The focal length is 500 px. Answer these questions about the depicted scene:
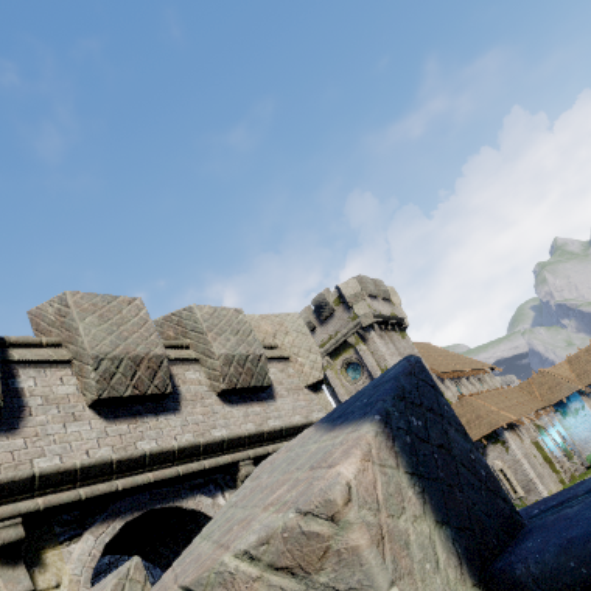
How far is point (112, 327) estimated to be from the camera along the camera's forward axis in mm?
7778

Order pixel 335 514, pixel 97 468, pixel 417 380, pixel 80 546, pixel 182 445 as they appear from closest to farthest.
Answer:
pixel 335 514 → pixel 417 380 → pixel 80 546 → pixel 97 468 → pixel 182 445

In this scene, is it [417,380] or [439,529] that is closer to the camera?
[439,529]

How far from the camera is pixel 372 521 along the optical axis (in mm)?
1442

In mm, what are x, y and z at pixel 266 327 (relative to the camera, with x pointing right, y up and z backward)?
(-686, -835, -11912)

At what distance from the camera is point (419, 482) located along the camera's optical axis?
5.80 ft

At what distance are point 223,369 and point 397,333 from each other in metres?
31.9

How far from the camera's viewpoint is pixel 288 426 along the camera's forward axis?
9.80 meters

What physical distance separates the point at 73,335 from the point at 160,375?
142 cm

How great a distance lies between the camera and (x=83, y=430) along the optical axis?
6.81 meters

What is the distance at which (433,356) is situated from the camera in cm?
4495

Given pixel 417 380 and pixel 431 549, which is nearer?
pixel 431 549

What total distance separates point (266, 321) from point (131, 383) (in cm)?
490

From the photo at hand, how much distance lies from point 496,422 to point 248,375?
92.8ft

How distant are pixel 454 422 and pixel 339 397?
1391 inches

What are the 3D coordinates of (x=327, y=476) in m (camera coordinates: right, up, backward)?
(0.11, -0.62, -1.62)

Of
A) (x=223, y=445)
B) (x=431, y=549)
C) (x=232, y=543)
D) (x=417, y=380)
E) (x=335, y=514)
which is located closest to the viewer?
(x=335, y=514)

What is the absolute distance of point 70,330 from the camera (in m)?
7.49

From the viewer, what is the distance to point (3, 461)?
19.1 feet

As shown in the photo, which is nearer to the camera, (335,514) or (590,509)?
(335,514)

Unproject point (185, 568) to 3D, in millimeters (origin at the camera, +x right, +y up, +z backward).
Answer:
(-474, -1181, -2000)

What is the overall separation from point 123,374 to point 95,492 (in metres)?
1.79

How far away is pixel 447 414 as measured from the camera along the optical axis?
7.70 feet
